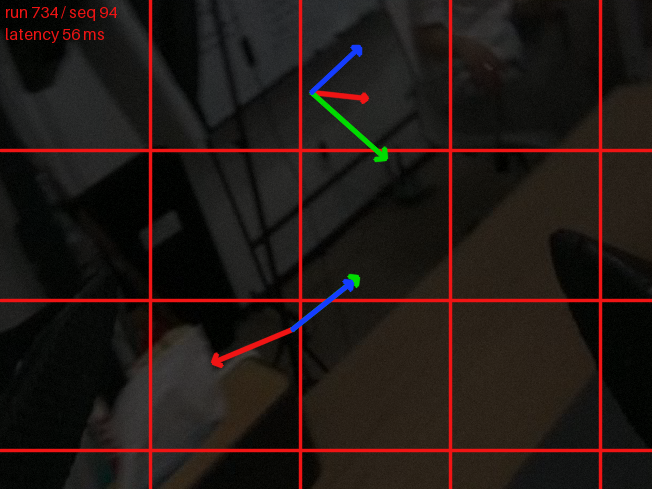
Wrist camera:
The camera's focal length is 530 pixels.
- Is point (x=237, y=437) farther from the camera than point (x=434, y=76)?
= no
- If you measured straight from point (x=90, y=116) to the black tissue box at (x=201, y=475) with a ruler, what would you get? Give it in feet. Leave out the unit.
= 7.1
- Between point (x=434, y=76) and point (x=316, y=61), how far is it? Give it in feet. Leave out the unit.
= 3.1
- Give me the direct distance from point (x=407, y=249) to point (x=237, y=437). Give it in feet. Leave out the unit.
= 6.7
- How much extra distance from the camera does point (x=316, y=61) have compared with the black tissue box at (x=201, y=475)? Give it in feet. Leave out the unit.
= 7.5
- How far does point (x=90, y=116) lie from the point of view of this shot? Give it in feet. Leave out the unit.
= 7.5
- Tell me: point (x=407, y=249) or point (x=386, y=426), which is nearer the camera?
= point (x=386, y=426)
